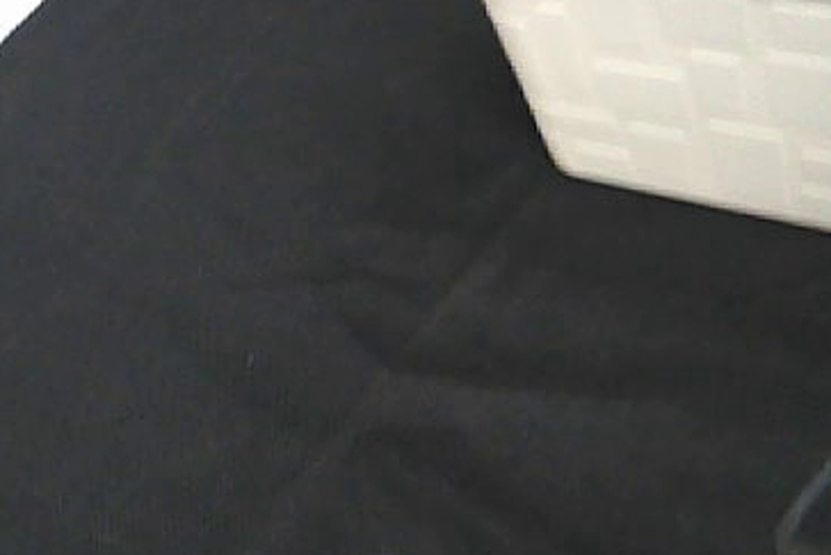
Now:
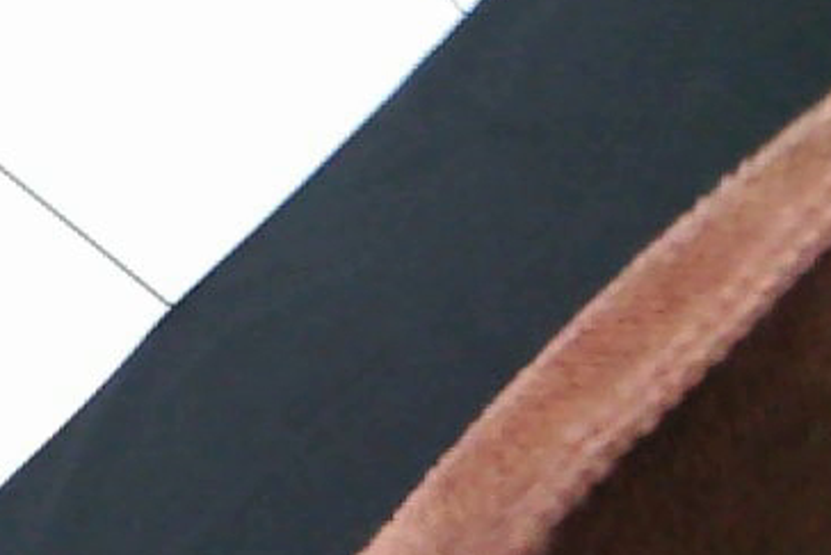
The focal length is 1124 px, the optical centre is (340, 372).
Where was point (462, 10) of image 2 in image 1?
out of view
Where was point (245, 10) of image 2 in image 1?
out of view
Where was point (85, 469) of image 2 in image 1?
out of view
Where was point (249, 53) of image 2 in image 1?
out of view
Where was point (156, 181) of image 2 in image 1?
out of view
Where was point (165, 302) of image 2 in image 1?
out of view
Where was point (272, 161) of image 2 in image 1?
out of view
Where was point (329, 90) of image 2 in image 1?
out of view
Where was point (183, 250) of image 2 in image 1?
out of view
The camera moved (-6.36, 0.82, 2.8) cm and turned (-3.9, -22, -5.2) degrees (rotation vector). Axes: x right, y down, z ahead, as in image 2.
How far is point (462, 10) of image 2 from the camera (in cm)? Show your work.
Match in image 1: out of view, so can't triangulate
Estimated depth ≈ 110.5 cm
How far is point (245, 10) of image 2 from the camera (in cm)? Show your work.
Match in image 1: out of view, so can't triangulate
Estimated depth ≈ 100.8 cm
